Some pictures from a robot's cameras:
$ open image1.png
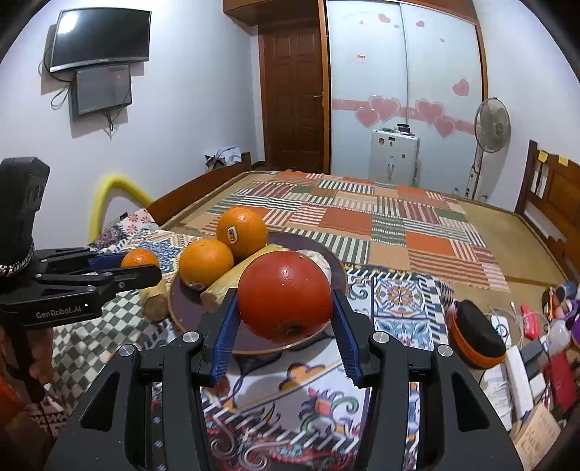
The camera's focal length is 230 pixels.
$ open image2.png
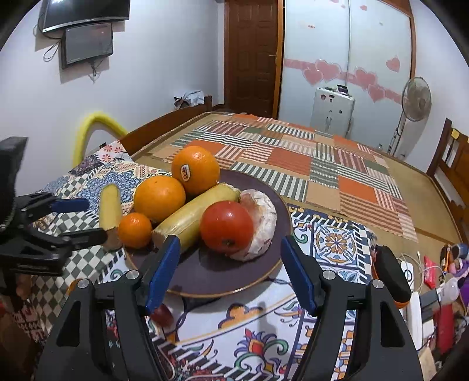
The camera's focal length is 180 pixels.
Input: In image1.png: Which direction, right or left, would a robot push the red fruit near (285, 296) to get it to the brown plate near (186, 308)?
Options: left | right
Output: left
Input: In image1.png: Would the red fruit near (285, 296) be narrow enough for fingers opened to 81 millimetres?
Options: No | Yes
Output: Yes
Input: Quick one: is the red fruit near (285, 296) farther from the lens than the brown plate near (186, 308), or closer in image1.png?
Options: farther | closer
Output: closer
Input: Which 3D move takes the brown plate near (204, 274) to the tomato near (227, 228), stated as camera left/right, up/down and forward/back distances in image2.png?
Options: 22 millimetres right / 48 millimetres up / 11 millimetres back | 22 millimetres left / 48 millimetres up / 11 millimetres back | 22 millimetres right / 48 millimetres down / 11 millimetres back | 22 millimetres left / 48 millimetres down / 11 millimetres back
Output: 22 millimetres right / 48 millimetres up / 11 millimetres back
